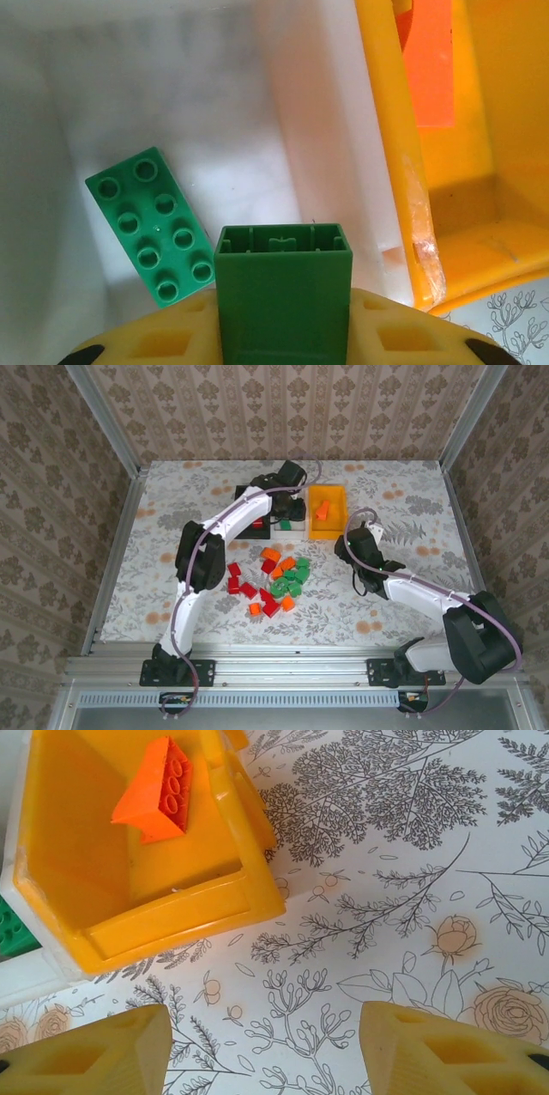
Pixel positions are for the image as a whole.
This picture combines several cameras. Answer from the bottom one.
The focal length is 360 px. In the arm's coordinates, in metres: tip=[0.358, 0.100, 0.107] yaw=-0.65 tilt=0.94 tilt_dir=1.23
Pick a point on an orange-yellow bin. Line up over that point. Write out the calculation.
Orange-yellow bin: pixel (159, 926)
Where the gripper would land: (336, 1032)
Offset right in the image ~ -0.077 m
Offset up in the image ~ 0.051 m
Image right, in the arm's axes = (cos(yaw), sin(yaw)) = (cos(-0.65), sin(-0.65)) = (0.796, -0.605)
Image up, in the arm's axes = (-sin(yaw), cos(yaw)) = (0.605, 0.796)
Move = offset right * image right + offset up * image up = -0.077 * (0.796, -0.605) + 0.051 * (0.605, 0.796) = (-0.030, 0.087) m
New position = tip + move = (0.358, 0.100) + (-0.030, 0.087) = (0.328, 0.187) m
Length of the move = sqrt((-0.030)**2 + 0.087**2) = 0.092 m
Lined up before the move (within 0.02 m)? 0.092 >= 0.02, so no
